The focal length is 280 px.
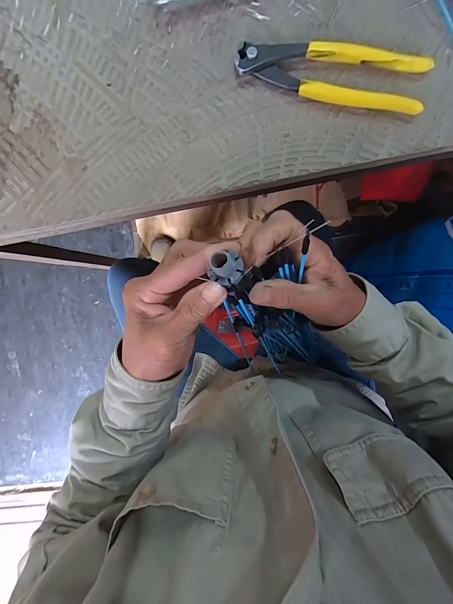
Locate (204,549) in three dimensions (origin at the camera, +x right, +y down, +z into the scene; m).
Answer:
(-0.013, 0.147, 0.168)

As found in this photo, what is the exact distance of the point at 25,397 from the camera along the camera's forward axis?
3.673 feet

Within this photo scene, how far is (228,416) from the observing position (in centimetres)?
30.4

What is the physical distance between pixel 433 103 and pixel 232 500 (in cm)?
36.4

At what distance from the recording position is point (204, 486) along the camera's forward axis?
0.203 metres

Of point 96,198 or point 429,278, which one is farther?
point 429,278

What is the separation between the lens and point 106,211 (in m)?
0.281

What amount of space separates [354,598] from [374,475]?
8.0cm

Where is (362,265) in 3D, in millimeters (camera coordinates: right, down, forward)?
(430, -116, 892)

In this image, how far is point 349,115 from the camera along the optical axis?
25.6cm

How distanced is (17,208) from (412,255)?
0.751 meters

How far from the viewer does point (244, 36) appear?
0.263m

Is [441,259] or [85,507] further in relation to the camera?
[441,259]

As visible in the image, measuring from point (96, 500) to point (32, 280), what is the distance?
3.456 feet

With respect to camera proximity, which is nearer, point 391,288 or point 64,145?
point 64,145

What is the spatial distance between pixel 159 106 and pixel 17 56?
154 mm

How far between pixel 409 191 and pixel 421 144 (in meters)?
0.420

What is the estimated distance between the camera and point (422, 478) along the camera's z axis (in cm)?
17.1

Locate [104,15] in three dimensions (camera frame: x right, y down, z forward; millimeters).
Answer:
(-118, -277, 272)

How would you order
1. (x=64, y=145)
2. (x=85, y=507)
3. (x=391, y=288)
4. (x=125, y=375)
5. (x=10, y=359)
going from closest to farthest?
(x=125, y=375), (x=85, y=507), (x=64, y=145), (x=391, y=288), (x=10, y=359)

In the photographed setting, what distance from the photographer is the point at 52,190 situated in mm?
285

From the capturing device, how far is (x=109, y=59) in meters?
0.275

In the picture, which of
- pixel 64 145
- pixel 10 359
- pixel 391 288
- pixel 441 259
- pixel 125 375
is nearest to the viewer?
pixel 125 375
